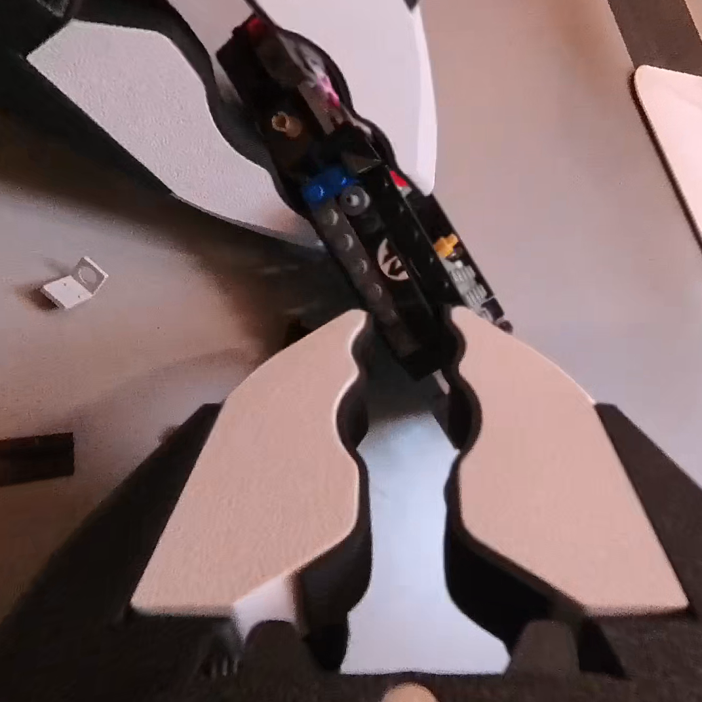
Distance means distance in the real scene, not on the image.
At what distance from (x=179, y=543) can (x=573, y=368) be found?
0.677 ft

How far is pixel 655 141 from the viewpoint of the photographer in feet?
1.107

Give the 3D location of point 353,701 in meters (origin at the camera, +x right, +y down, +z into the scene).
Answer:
(0.001, 0.034, 0.051)

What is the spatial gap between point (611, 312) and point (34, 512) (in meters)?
0.252

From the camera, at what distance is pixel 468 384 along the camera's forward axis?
0.098 metres

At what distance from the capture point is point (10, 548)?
0.439ft

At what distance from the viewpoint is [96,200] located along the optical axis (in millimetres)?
167

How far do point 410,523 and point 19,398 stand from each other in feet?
0.388

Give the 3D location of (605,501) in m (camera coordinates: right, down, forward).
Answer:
(0.037, 0.022, 0.073)

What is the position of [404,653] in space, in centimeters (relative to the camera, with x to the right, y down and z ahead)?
(1.8, 9.4, 16.4)

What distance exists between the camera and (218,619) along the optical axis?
0.211 feet

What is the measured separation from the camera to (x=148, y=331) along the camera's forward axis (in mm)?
161

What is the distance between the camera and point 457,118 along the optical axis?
252mm

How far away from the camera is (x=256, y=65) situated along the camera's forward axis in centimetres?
15.5

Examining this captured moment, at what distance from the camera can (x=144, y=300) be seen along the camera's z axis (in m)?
0.164
